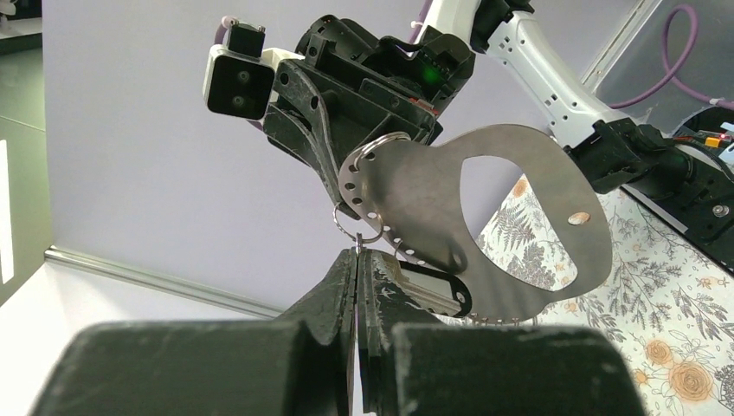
- the point at 183,255 depth value: 35.8 inches.
- the point at 395,203 depth value: 6.2 inches.
- the point at 665,84 depth value: 21.6 inches.
- the point at 52,72 depth value: 26.2 inches.
- the point at 54,339 depth value: 31.2 inches.
- the point at 415,165 depth value: 6.0 inches.
- distance from the point at 665,84 to the point at 52,72: 40.3 inches.
- dist the point at 183,255 to the point at 415,165: 35.5 inches.
